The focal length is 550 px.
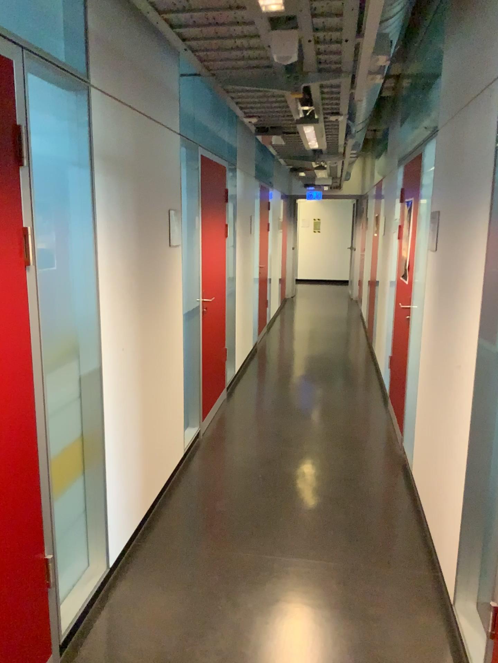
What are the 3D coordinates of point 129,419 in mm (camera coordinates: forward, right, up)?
(2734, -588, -474)

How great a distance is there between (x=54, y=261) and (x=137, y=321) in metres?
0.65

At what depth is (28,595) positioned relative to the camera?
1.82m

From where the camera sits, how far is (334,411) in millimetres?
4777

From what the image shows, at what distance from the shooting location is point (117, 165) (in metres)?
2.43

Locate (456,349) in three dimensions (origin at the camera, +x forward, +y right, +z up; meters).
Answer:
(2.31, 0.87, -0.11)

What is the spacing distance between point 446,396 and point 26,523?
174cm

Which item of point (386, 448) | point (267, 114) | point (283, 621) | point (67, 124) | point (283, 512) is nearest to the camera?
point (67, 124)

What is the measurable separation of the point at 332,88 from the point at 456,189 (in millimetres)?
858

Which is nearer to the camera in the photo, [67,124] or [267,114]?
[67,124]

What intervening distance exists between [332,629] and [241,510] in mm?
1012

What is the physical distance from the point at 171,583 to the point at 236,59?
2.34 meters

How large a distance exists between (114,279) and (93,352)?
0.36 meters

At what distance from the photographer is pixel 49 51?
2119 millimetres

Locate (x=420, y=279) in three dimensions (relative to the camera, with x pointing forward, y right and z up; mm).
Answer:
(3469, 1086, 281)

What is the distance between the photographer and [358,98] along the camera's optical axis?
2.89 metres

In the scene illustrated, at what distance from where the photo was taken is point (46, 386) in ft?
6.82

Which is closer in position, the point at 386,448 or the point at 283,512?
the point at 283,512

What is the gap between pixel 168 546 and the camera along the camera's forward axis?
2809mm

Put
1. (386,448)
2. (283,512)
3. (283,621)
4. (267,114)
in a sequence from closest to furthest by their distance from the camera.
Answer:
(283,621), (283,512), (267,114), (386,448)

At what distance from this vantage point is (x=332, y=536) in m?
2.91

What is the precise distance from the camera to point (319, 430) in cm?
437
